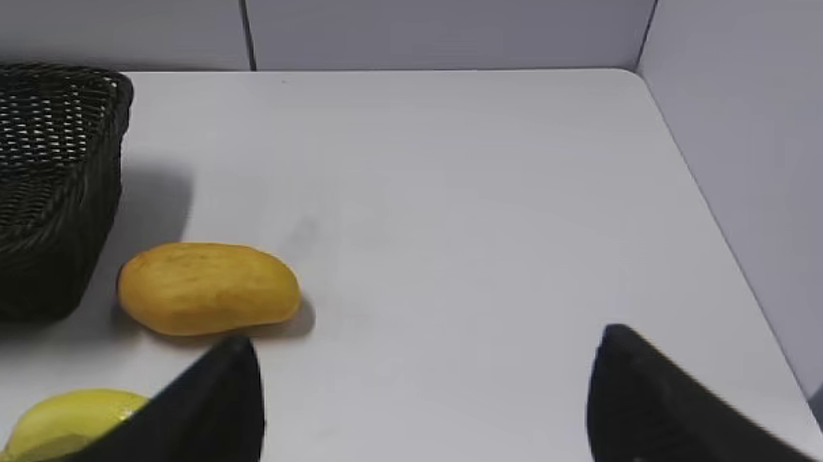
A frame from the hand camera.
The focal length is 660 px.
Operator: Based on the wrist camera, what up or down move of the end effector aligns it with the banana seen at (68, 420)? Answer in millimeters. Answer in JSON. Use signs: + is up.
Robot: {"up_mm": -157}
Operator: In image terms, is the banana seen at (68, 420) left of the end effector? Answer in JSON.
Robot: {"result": true}
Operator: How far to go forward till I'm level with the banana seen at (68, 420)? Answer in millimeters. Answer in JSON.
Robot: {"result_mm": 189}
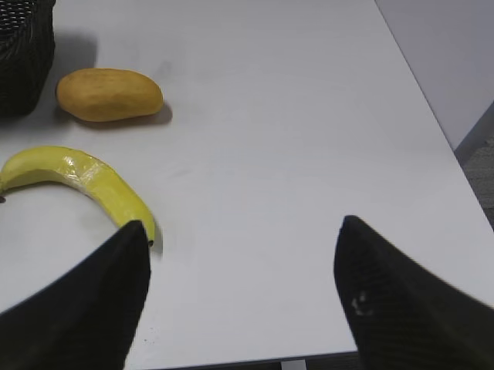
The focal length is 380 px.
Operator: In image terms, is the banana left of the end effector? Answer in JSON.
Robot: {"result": true}
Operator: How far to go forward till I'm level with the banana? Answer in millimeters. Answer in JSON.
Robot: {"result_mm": 234}
